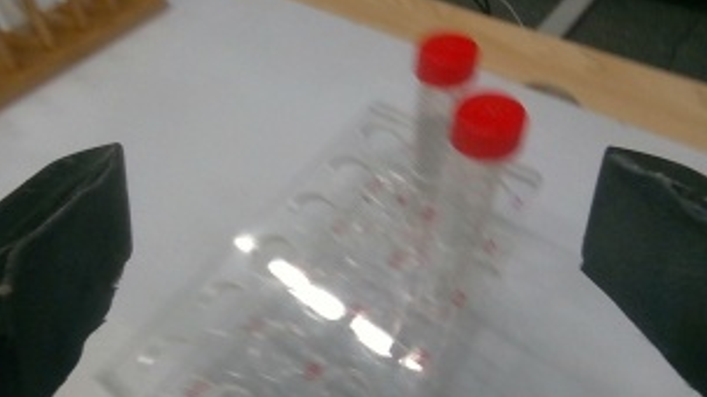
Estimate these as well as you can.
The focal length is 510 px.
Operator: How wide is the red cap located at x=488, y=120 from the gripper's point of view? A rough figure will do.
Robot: About 2 cm.
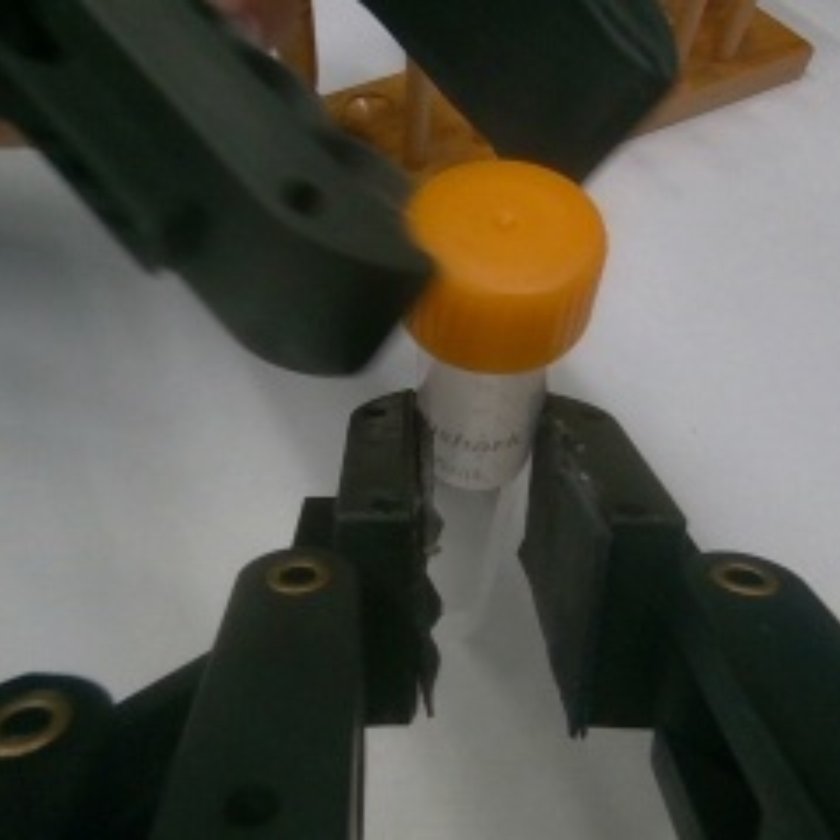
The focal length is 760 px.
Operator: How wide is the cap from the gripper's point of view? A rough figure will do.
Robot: About 2 cm.
